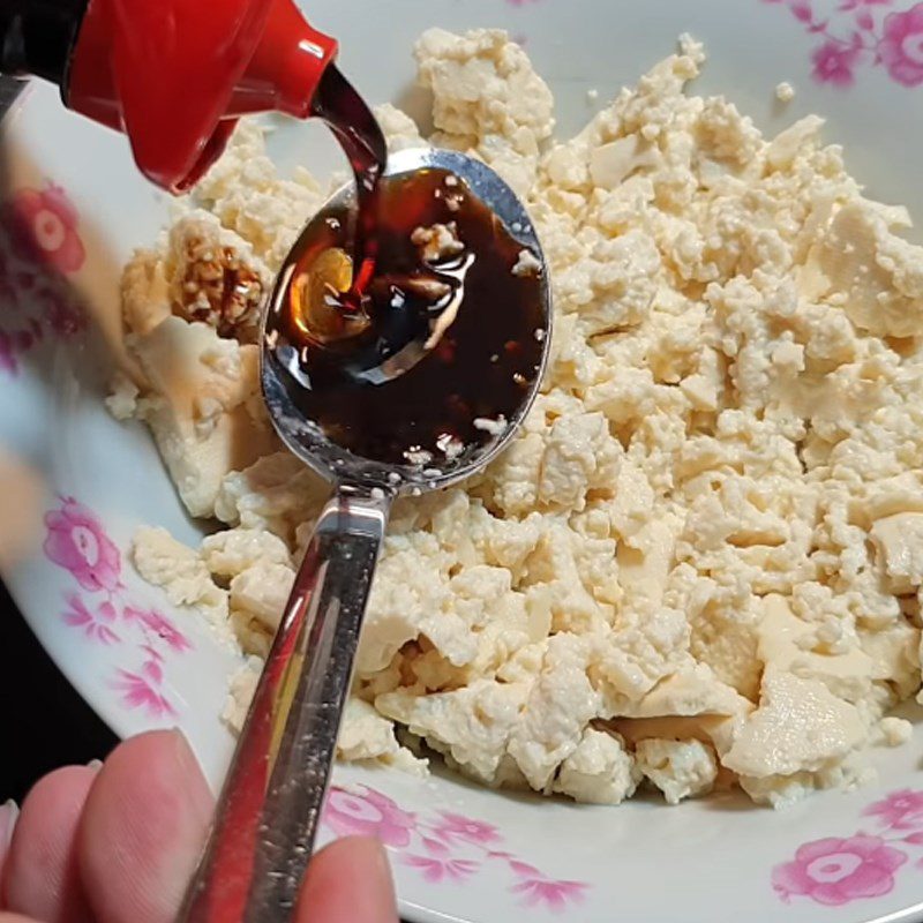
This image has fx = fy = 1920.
range to the point at (760, 245) (centimetres): 36
lens-to-spoon bowl at pixel (285, 352) distance (centimetres): 33
the point at (707, 643) distance from viewpoint (centimetres): 33
